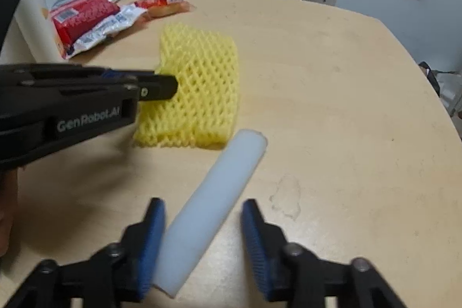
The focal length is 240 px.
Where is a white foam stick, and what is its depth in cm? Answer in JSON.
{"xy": [192, 230], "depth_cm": 11.6}
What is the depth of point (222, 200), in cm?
12.7
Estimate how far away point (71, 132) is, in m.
0.078
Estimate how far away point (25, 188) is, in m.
0.146
